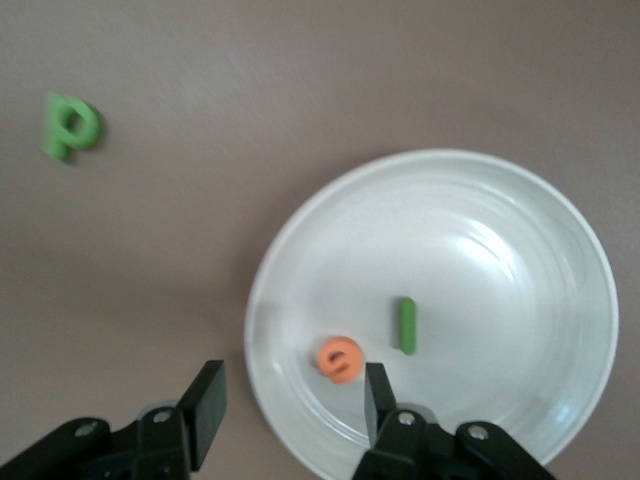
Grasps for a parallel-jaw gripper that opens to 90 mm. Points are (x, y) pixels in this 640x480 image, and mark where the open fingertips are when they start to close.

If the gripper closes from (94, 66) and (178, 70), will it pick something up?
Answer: No

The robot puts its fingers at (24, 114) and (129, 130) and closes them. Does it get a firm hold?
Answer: Yes

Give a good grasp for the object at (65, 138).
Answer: [[34, 124], [119, 139]]

